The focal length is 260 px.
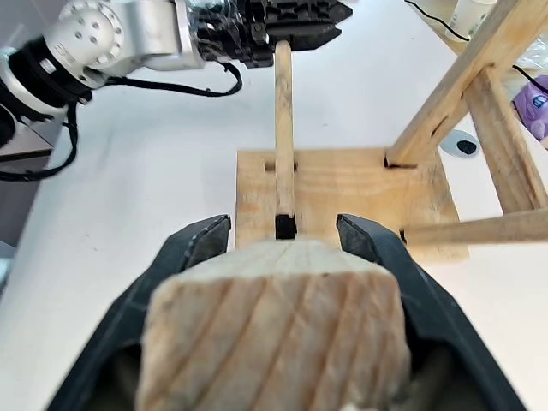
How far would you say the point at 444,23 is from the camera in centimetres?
50.9

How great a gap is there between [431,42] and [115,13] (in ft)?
1.637

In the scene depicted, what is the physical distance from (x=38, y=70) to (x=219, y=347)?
0.289 metres

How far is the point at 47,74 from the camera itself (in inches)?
8.57

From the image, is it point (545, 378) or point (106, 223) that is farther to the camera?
point (106, 223)

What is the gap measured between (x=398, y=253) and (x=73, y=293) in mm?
307

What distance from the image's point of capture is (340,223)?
10.5 cm

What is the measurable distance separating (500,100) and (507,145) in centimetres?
3.1

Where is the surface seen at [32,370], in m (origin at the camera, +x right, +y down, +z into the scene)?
(-0.214, 0.135, 0.222)

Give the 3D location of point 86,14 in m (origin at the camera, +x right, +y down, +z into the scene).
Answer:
(-0.156, -0.162, 0.206)

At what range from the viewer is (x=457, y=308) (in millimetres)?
60

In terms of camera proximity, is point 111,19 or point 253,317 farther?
point 111,19

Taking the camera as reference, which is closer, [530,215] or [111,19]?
[530,215]

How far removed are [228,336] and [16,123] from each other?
1.009 feet

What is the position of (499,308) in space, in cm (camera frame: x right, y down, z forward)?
(19.8, 8.4, 23.2)

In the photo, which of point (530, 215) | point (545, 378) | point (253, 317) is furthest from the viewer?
point (545, 378)

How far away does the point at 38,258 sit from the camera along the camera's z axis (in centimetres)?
27.7

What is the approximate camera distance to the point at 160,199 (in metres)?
0.310

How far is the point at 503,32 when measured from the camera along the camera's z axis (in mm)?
152

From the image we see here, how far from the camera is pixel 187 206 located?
302 mm

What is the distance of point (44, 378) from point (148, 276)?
10.19 inches

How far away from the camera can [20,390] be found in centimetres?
21.4

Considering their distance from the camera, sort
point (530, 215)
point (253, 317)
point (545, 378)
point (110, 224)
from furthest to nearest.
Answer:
1. point (110, 224)
2. point (545, 378)
3. point (530, 215)
4. point (253, 317)
